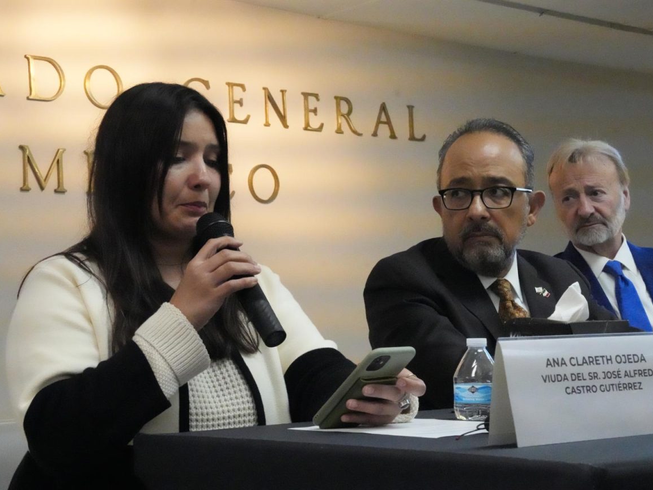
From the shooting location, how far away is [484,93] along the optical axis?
6242mm

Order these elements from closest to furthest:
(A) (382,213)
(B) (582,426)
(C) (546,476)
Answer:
(C) (546,476), (B) (582,426), (A) (382,213)

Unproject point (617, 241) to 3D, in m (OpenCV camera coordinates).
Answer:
(0.98, -0.01, 3.32)

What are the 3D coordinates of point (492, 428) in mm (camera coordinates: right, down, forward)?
(181, 199, 1073)

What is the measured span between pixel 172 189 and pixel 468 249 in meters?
0.88

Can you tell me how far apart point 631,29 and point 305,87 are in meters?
2.15

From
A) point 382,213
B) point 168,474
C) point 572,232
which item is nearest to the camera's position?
point 168,474

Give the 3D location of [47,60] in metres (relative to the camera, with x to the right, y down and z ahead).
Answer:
(-1.27, -0.84, 4.51)

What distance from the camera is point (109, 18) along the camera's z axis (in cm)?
472

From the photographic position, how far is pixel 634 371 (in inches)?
45.1

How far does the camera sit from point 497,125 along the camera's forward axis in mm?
2623

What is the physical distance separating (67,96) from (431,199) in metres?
2.29

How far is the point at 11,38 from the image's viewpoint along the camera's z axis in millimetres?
4419

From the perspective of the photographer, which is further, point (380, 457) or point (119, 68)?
point (119, 68)

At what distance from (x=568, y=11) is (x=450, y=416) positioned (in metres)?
4.47

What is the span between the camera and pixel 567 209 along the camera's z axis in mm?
3385

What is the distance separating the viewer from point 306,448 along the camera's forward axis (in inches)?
46.5

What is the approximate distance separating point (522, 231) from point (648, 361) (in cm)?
142

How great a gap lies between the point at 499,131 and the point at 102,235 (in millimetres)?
1174

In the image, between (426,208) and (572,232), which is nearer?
(572,232)

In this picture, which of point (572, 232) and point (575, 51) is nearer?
point (572, 232)

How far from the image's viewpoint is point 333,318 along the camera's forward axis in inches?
210

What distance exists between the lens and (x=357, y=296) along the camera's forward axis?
545 cm
